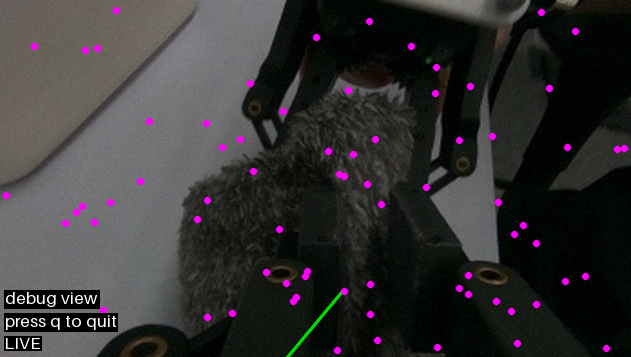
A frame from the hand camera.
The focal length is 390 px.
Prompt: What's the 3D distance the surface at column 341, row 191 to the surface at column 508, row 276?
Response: I get 4.3 centimeters.

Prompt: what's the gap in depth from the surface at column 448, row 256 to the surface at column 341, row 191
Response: By about 2.4 centimeters.

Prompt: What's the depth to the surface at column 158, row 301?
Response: 23.6 centimeters.

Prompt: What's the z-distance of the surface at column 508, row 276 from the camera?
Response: Its depth is about 7.0 centimeters.

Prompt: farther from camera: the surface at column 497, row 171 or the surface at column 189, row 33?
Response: The surface at column 497, row 171 is the more distant one.

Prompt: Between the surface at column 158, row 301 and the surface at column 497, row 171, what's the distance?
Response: About 112.6 centimeters apart.

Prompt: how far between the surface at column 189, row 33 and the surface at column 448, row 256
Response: My estimate is 34.4 centimeters.

